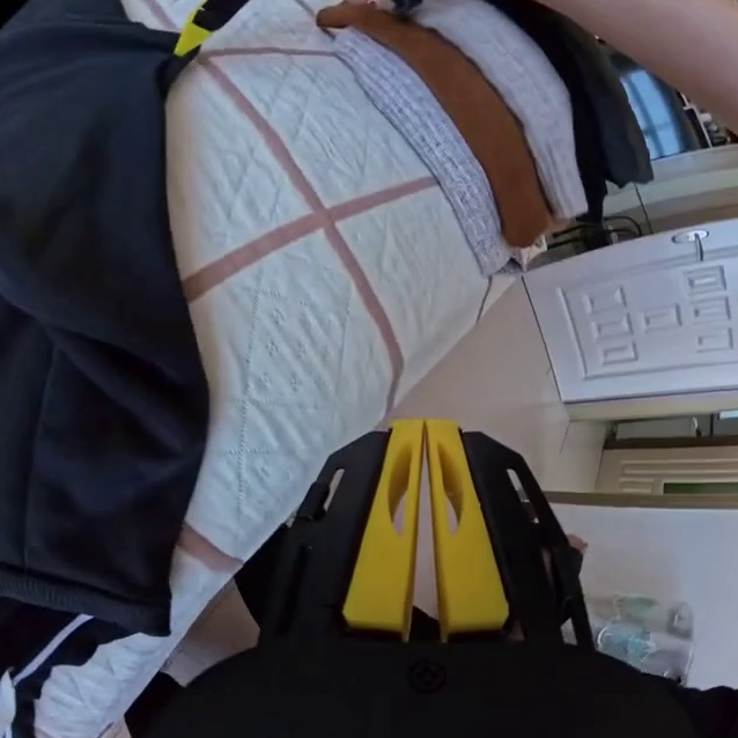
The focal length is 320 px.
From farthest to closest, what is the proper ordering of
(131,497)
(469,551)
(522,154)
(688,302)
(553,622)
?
(688,302) > (522,154) > (131,497) > (469,551) > (553,622)

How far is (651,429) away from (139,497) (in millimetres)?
3555

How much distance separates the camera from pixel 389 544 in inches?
2.77

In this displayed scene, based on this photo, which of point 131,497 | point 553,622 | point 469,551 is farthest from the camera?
point 131,497

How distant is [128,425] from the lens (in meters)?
0.118

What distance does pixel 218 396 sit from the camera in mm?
149

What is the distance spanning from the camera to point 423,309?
252 mm

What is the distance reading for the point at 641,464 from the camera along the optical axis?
2.036 meters

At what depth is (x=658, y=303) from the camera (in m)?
1.119

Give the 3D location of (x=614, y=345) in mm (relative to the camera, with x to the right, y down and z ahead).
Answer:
(1234, -173, 1356)

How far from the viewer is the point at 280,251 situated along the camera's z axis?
0.579 feet

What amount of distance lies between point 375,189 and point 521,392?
4.632ft

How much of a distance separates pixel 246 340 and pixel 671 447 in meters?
3.345

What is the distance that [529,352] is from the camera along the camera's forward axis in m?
1.501

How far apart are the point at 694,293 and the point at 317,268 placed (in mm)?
1689

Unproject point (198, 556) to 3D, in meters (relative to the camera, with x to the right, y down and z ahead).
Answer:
(-0.094, 0.093, 0.140)

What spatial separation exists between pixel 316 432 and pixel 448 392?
0.967 meters

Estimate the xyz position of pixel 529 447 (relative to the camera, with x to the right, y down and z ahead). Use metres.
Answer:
(0.788, 0.369, 1.435)

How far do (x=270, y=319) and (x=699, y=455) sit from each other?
131.47 inches

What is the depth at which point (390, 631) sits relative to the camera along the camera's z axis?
5.1 centimetres

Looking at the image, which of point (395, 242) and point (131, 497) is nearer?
point (131, 497)

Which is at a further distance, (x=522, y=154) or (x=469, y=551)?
(x=522, y=154)

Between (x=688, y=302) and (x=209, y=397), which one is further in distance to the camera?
(x=688, y=302)
